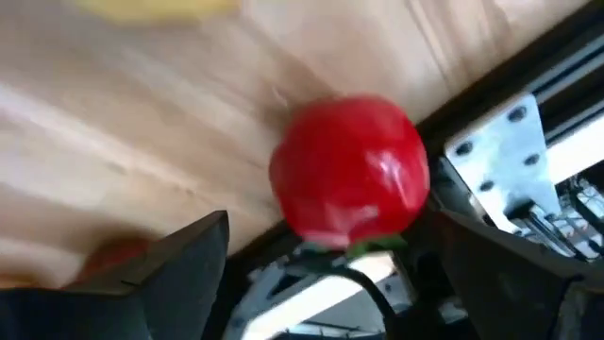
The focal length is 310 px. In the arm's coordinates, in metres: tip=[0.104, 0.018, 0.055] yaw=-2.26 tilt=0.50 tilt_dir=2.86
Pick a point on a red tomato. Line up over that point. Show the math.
Red tomato: pixel (349, 169)
Where the gripper would land: (328, 197)
Gap right in the image ≈ 0.009 m
Gap up in the image ≈ 0.010 m
Image right, in the arm's axes = (cos(yaw), sin(yaw)) = (cos(-2.26), sin(-2.26)) = (-0.636, -0.772)
Image up, in the arm's axes = (-sin(yaw), cos(yaw)) = (0.772, -0.636)
Move = gap right × image right + gap up × image up = 0.009 × (-0.636, -0.772) + 0.010 × (0.772, -0.636) = (0.002, -0.013) m
New position = tip + move = (0.104, 0.018) + (0.002, -0.013) = (0.106, 0.005) m
Distance to move = √(0.002² + (-0.013)²) = 0.013 m
Lined up before moving (within 0.02 m)? 0.013 < 0.02, so yes
